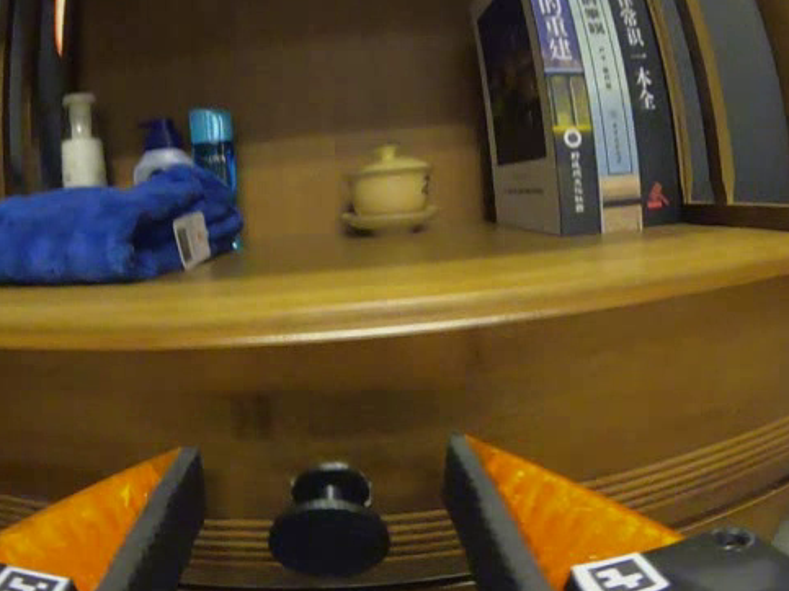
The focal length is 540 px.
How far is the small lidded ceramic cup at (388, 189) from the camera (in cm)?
48.7
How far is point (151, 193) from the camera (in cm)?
33.8
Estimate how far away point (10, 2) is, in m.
0.406
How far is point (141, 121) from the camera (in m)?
0.572
